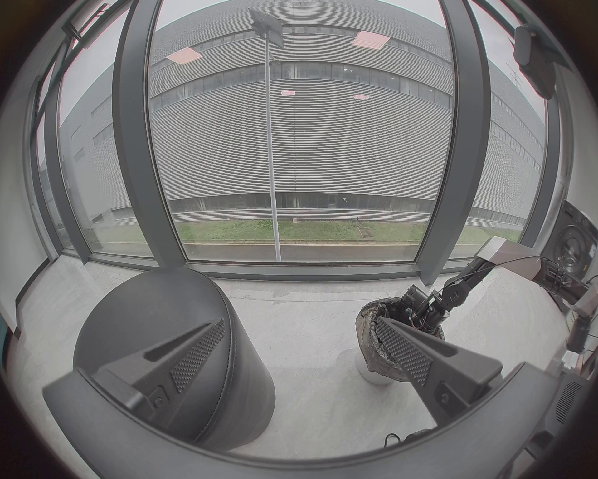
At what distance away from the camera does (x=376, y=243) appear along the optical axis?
812 mm

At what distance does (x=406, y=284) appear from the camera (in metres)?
0.782

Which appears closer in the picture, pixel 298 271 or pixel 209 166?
pixel 209 166

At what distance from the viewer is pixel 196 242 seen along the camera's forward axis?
83.0 centimetres

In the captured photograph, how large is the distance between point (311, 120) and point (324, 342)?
0.852 m

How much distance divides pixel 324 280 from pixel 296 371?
0.460 meters

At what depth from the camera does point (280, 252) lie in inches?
33.52

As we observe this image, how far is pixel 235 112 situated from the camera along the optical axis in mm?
510

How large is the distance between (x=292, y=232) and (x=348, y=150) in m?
0.448

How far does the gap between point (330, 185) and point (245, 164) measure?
1.218 feet

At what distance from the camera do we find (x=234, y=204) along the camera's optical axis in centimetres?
71.6

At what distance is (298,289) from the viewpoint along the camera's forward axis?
789mm

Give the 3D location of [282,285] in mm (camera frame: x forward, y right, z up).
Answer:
(815, -85, -235)

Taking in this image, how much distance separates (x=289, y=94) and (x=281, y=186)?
0.368 meters

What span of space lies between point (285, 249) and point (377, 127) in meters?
0.699

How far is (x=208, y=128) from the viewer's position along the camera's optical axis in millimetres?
537

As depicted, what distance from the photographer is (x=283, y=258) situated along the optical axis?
2.861ft

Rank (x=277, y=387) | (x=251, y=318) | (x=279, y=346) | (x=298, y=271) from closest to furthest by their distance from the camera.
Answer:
(x=277, y=387), (x=279, y=346), (x=251, y=318), (x=298, y=271)

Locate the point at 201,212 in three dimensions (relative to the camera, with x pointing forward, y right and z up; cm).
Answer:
(73.4, -48.7, 13.8)

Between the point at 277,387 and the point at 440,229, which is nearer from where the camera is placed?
the point at 277,387

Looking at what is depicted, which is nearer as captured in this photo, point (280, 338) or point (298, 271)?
point (280, 338)

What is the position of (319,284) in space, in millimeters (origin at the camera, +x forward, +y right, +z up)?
(818, 107, -231)

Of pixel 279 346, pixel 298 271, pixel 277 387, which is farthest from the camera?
pixel 298 271
